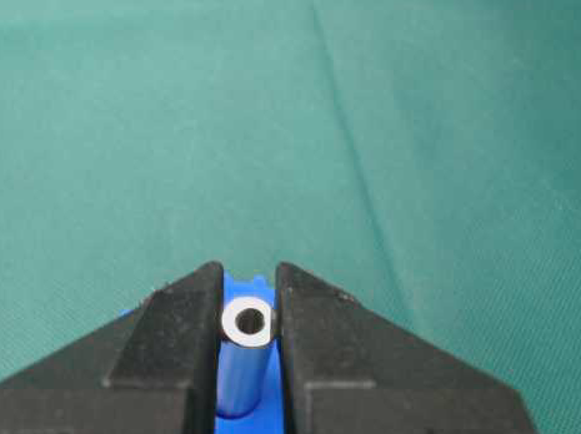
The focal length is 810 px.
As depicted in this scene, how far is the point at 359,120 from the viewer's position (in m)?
0.29

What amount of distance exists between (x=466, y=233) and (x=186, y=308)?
0.536 feet

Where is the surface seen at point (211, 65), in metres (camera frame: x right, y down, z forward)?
(-0.029, -0.056, 0.303)

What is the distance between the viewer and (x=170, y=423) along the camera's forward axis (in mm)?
88

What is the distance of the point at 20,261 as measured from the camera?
250mm

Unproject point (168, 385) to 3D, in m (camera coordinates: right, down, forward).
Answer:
(-0.015, 0.020, 0.095)

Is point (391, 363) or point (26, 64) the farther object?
point (26, 64)

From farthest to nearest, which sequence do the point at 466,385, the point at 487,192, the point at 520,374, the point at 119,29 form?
1. the point at 119,29
2. the point at 487,192
3. the point at 520,374
4. the point at 466,385

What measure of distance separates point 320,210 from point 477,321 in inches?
2.42

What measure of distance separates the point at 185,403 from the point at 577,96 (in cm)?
25.2

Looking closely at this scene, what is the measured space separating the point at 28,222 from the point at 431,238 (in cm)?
13.1

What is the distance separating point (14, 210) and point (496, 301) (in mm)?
157

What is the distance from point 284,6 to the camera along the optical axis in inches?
12.74

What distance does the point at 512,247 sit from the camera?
26.7 cm

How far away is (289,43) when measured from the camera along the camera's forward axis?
313 mm

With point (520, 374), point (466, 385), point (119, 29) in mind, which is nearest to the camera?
point (466, 385)

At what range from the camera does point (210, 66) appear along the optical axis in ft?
0.99

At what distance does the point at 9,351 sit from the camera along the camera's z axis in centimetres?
23.3

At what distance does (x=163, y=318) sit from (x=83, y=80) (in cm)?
19.7

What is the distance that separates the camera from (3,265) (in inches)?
9.81

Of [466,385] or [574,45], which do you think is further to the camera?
[574,45]

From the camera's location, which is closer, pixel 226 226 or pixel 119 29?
pixel 226 226

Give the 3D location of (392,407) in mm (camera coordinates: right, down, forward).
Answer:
(12, 21, 91)
